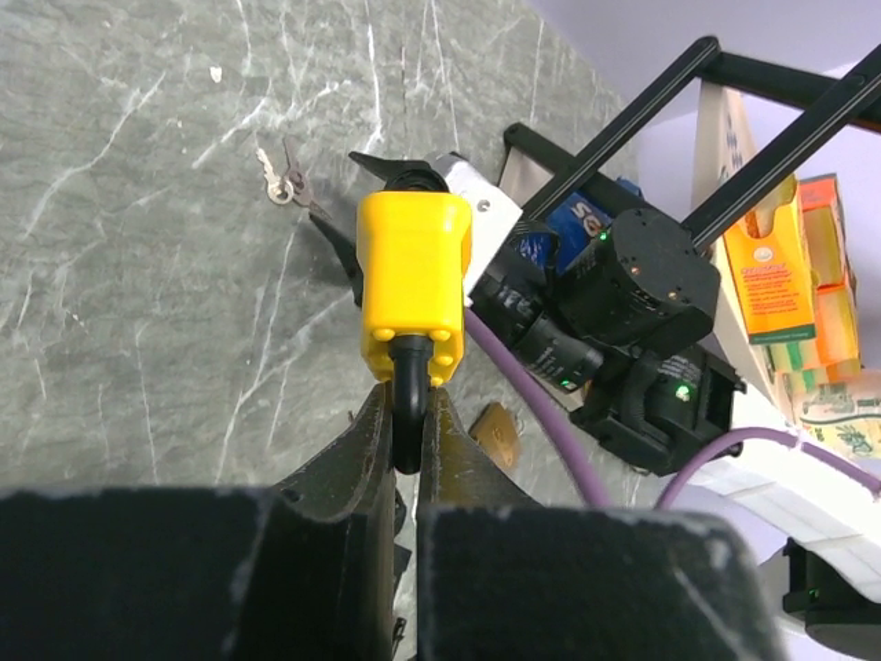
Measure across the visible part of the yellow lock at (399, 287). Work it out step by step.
Physical span ≈ 2.2 cm
Endpoints: (363, 286), (462, 290)
Apparent span = √((462 − 363)² + (290 − 286)²) = 99 px
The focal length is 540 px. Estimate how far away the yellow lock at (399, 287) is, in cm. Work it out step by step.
Depth = focal length × physical span ÷ apparent span = 540 × 2.2 ÷ 99 = 12.0 cm
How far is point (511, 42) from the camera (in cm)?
64.3
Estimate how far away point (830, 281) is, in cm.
47.3
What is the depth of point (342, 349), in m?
0.411
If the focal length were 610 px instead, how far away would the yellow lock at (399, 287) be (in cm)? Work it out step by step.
Depth = focal length × physical span ÷ apparent span = 610 × 2.2 ÷ 99 = 13.6 cm
